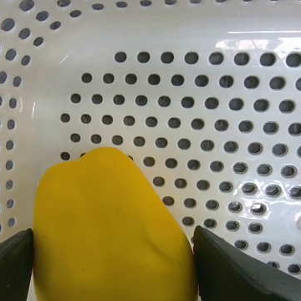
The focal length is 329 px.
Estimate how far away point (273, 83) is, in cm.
15.7
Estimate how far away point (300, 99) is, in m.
0.156
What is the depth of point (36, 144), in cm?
18.5
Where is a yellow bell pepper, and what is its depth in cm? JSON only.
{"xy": [109, 271], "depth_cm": 13.4}
